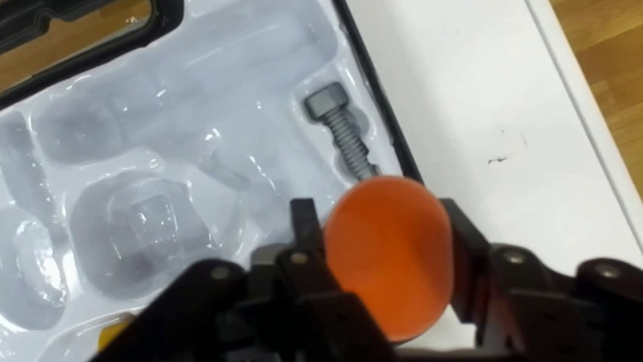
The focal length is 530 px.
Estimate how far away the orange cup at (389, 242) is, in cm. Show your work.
True size: about 4.3 cm
Endpoints: (346, 192), (445, 307)
Size in pixels = sqrt((445 - 346)^2 + (307 - 192)^2) = 152 px
Distance = focal length * true size / size in pixels = 530 * 4.3 / 152 = 15.0 cm
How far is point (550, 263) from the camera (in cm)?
30.8
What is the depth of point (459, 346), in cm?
33.9
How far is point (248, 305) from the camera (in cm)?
11.7
